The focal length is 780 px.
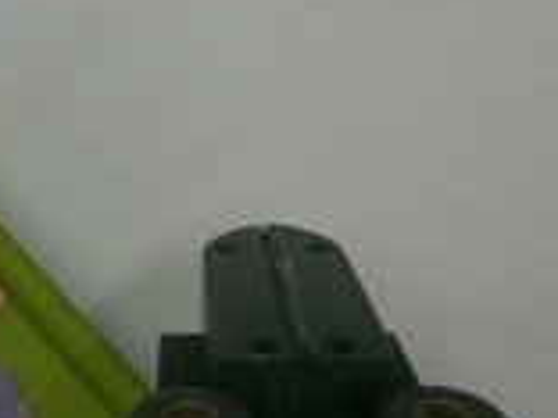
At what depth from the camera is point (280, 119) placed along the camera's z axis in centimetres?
13.3

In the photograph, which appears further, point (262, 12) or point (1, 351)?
point (262, 12)

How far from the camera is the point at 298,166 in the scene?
13.0cm

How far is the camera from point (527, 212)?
0.13m

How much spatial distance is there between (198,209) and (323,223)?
0.02m

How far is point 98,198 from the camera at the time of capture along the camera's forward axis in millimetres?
123

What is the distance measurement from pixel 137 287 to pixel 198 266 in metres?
0.01

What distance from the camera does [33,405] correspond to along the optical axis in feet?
0.33

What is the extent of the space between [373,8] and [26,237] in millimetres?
75

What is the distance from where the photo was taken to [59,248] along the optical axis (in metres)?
0.12

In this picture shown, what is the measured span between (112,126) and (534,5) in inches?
3.23

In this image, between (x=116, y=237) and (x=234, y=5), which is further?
(x=234, y=5)

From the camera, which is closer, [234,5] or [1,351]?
[1,351]

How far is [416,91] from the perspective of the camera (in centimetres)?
13.9

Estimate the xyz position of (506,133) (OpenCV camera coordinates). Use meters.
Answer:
(0.038, -0.013, 0.138)

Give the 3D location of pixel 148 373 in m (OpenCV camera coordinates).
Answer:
(-0.018, 0.023, 0.105)

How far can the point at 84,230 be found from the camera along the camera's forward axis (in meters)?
0.12

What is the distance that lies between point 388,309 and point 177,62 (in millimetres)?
55

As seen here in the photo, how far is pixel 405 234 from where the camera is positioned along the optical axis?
127mm

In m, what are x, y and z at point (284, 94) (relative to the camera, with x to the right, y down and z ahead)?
(0.001, -0.020, 0.136)

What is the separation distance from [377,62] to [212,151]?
3.5cm
